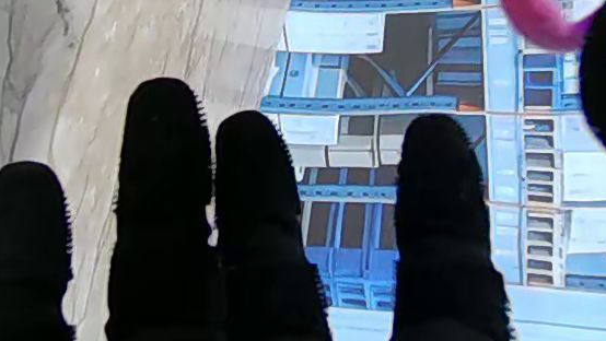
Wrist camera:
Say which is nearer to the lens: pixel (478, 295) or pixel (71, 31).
Pixel (478, 295) is in front.
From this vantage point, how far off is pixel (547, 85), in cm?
Its depth is about 57.9 centimetres.
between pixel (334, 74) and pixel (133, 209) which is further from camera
Pixel (334, 74), it's more distant.
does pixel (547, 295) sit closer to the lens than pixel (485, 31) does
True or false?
True.
